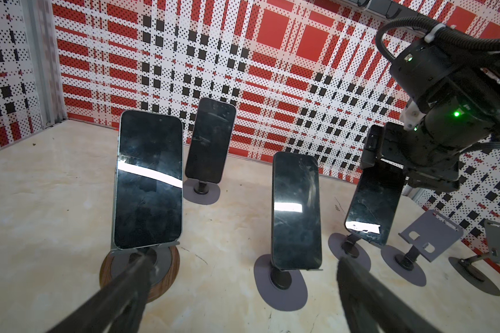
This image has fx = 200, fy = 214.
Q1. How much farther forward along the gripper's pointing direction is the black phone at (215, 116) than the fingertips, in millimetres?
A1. 296 mm in the pointing direction.

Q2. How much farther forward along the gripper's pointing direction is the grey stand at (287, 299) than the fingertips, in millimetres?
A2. 103 mm in the pointing direction.

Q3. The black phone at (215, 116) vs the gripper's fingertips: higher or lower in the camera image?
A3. The black phone at (215, 116) is higher in the camera image.

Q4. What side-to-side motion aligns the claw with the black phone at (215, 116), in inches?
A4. I'd say 2 in left.

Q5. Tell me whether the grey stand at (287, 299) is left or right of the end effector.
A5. From what I can see, right.

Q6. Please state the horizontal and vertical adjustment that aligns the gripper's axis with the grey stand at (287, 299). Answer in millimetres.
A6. The gripper should go 64 mm right and 207 mm down.

